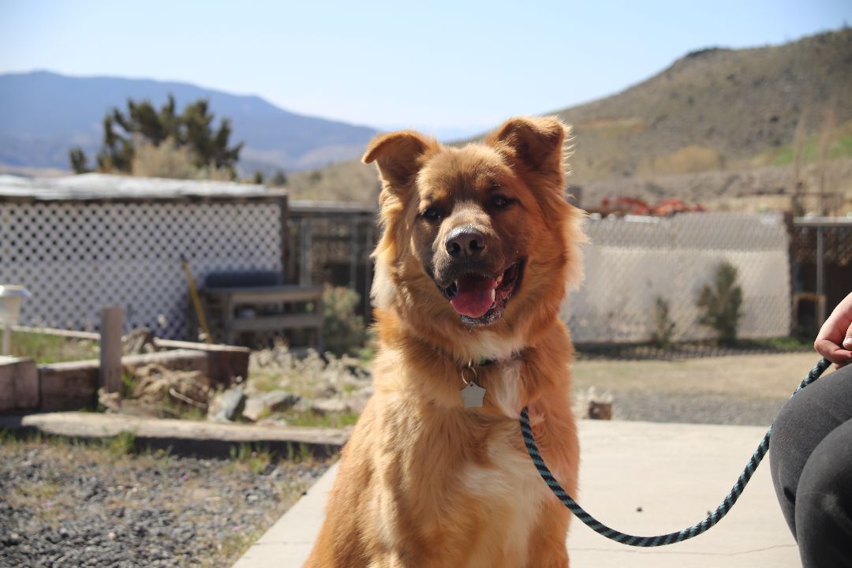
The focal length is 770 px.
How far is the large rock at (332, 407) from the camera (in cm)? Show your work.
Opposite edges: (310, 408), (348, 406)
Actual size ≈ 34.2 cm
Apparent size = √((348 − 310)² + (408 − 406)²) = 38 px
Distance from the camera = focal length × actual size ÷ apparent size = 770 × 34.2 ÷ 38 = 693.0 cm
